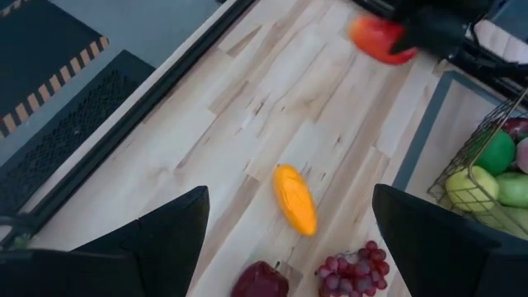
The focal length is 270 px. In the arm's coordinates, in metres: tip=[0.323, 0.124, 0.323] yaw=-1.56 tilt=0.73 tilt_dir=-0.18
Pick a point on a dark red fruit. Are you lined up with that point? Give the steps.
Dark red fruit: pixel (371, 246)
Where the gripper would land if lowered vertically: (237, 239)
Offset right in the image ≈ 0.217 m
Offset up in the image ≈ -0.010 m
Image right, in the arm's axes = (cos(yaw), sin(yaw)) = (cos(-1.56), sin(-1.56)) = (0.011, -1.000)
Image up, in the arm's axes = (-sin(yaw), cos(yaw)) = (1.000, 0.011)
Move = offset right · image right + offset up · image up = 0.217 · (0.011, -1.000) + (-0.010) · (1.000, 0.011) = (-0.008, -0.217) m
New position = tip + move = (0.323, 0.124) + (-0.008, -0.217) = (0.315, -0.093) m
Distance to move = √((-0.008)² + (-0.217)²) = 0.217 m
Lined up (within 0.02 m)? 0.217 ≥ 0.02, so no
